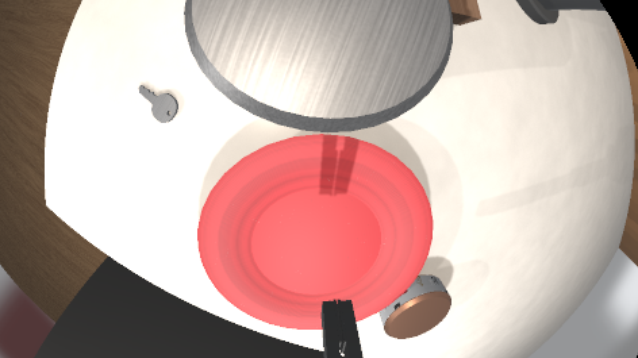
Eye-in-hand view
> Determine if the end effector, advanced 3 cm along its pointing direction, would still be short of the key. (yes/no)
Yes
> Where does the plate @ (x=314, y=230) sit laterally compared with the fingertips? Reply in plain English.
1.2 cm left or so.
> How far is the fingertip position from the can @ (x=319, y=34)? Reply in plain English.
About 14.3 cm.
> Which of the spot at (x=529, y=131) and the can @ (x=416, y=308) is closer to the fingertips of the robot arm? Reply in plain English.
The can @ (x=416, y=308), it's closer.
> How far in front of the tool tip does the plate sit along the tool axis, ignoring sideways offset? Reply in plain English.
That'd be 6.5 cm.
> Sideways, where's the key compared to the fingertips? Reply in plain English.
Something like 12.9 cm left.
